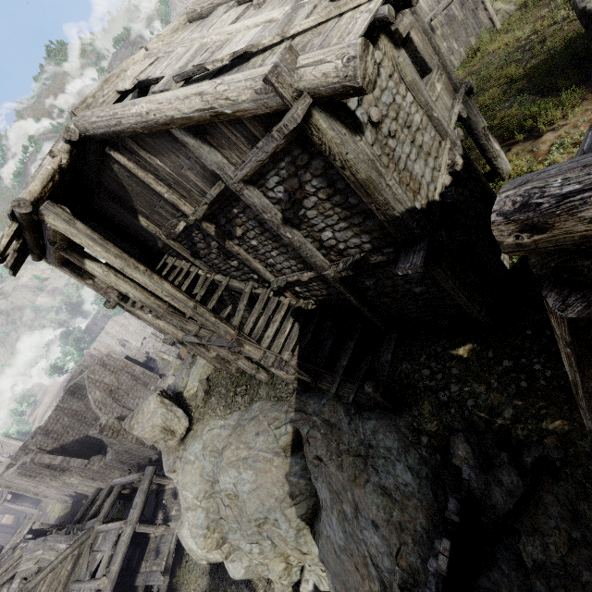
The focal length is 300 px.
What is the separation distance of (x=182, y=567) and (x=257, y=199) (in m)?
21.4

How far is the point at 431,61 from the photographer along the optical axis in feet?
21.4

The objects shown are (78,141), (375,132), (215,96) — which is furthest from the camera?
(78,141)

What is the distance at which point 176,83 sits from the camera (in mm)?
5219

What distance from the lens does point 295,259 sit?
24.7ft

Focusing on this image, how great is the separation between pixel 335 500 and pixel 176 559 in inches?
682

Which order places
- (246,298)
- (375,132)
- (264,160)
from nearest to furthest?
(375,132), (264,160), (246,298)

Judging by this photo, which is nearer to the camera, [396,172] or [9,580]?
[396,172]

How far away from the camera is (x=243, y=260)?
8617 millimetres

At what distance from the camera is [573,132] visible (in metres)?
7.91

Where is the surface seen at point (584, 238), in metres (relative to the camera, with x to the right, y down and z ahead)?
(1.30, -0.26, 1.33)

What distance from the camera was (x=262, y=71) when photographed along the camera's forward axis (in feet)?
13.3

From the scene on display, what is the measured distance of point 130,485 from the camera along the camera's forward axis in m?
18.9

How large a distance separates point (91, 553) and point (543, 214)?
23.1m

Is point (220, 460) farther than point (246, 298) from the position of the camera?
Yes

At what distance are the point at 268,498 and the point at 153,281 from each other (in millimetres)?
7720

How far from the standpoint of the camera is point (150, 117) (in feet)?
17.7

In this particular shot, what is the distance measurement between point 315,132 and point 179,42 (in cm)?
533

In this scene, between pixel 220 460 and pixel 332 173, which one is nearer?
pixel 332 173

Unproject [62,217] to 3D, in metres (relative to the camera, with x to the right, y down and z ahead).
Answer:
(-4.93, -1.65, 6.25)

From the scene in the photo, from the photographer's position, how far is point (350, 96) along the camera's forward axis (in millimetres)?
3666

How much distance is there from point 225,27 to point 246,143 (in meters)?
3.27

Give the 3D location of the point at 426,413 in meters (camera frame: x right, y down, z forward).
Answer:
(2.92, 2.63, 6.61)
